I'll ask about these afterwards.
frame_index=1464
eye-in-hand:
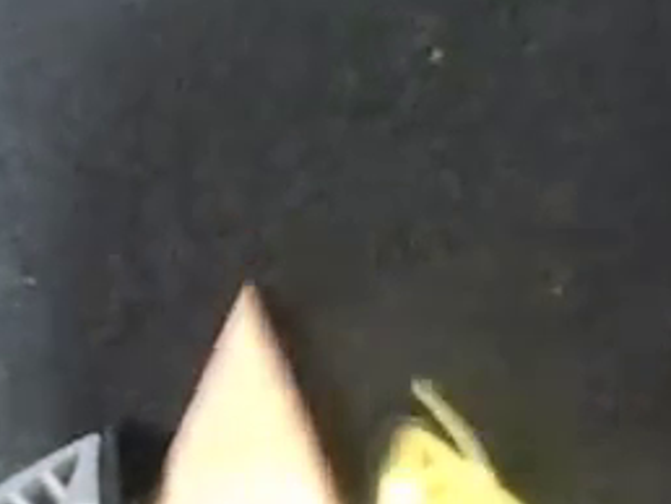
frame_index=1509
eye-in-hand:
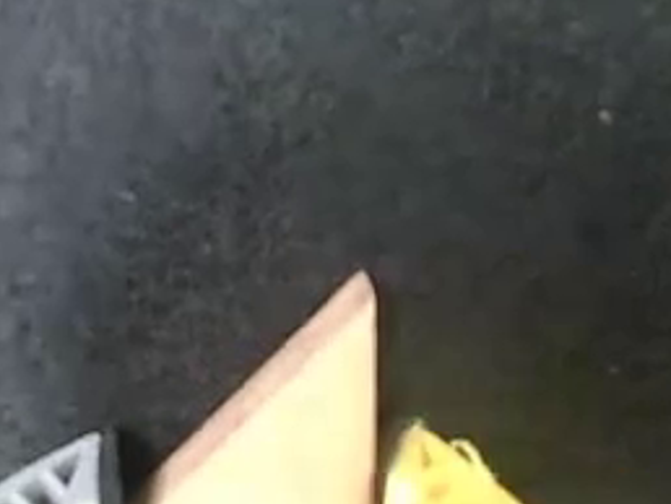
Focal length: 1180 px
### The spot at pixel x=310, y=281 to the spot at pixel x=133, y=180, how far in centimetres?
~2.0 centimetres

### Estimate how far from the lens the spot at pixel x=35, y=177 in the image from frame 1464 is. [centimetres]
It's about 9.4 centimetres away.

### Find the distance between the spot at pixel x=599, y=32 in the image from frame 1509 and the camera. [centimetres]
Looks like 11.1 centimetres.

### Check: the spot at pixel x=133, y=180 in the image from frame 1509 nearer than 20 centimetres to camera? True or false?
True

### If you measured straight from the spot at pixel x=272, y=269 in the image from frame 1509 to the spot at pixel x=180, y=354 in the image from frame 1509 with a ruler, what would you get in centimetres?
roughly 1.3 centimetres

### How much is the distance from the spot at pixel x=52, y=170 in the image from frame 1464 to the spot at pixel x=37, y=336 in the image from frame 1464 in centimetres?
1.5 centimetres

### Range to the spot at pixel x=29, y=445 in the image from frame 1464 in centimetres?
Looks like 10.4 centimetres.

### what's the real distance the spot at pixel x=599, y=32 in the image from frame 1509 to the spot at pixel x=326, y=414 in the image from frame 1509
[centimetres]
Looks like 4.3 centimetres.

